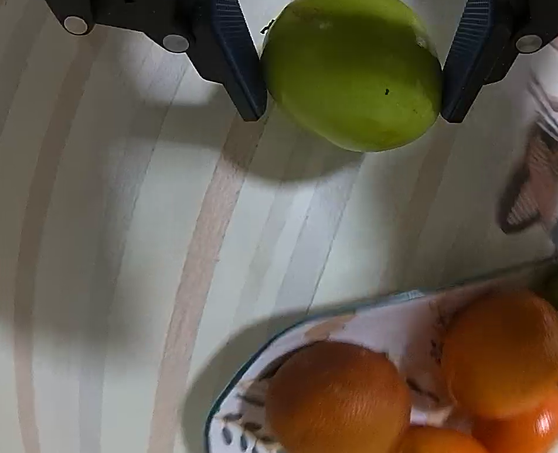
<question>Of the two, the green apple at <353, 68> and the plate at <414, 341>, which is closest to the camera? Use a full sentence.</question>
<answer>Comparing how far the green apple at <353, 68> and the plate at <414, 341> are from the camera, the nearer is the green apple.</answer>
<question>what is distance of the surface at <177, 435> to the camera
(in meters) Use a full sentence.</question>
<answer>Looking through the camera, the surface at <177, 435> is about 0.162 m away.</answer>
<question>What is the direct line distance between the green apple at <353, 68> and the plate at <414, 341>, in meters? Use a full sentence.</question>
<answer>The vector from the green apple at <353, 68> to the plate at <414, 341> has a length of 0.131 m.</answer>
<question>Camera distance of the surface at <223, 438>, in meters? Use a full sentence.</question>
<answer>In this image, the depth of the surface at <223, 438> is roughly 0.138 m.</answer>
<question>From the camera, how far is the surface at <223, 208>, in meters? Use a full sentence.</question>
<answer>The depth at the surface at <223, 208> is 0.149 m.</answer>
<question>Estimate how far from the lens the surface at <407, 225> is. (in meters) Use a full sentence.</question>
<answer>The camera sees the surface at <407, 225> at a depth of 0.161 m.</answer>
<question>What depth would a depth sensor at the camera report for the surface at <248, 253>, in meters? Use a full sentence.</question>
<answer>The depth of the surface at <248, 253> is 0.153 m.</answer>
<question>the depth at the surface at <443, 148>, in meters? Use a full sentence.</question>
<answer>The image puts the surface at <443, 148> at a depth of 0.157 m.</answer>
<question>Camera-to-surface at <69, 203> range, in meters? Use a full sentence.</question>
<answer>The distance from the camera to the surface at <69, 203> is 0.140 m.</answer>
